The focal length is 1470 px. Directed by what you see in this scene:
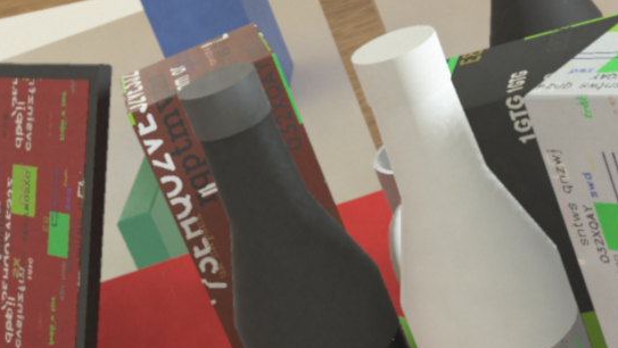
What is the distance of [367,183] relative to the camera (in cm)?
299.0

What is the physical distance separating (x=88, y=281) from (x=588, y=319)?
292 millimetres

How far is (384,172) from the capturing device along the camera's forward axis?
0.781m

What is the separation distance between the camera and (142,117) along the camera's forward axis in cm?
68.6

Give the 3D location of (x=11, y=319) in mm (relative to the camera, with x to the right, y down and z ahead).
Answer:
(-170, 83, 850)

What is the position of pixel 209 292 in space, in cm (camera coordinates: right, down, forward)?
(-4.8, 5.8, 71.8)

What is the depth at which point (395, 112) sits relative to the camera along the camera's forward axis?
494 mm

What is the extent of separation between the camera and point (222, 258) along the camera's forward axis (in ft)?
2.343

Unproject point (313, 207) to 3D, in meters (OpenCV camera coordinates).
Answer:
(0.002, 0.013, 0.550)

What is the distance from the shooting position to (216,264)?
2.344 ft

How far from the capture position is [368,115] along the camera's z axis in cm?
268.3

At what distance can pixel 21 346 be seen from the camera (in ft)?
2.755

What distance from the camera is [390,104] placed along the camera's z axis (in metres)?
0.492
